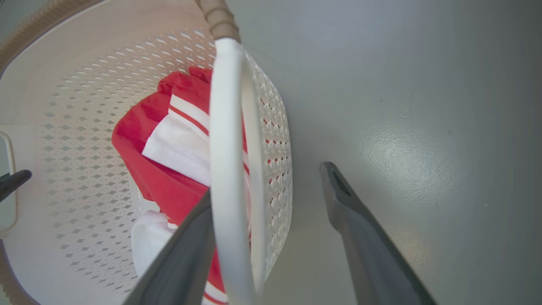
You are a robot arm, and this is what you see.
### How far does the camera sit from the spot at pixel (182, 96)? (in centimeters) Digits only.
16.0

